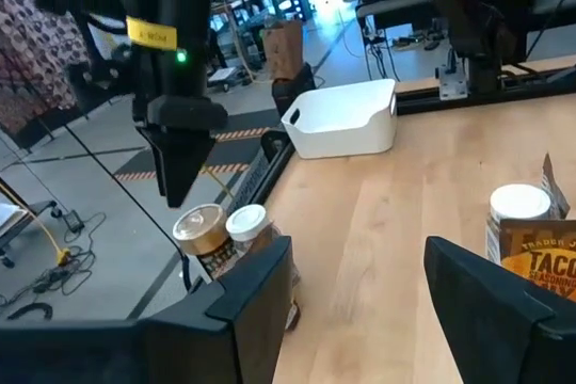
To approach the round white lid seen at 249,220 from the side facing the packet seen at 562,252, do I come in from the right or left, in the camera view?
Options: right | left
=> right
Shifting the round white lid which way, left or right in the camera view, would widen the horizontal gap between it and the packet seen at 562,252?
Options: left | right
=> left
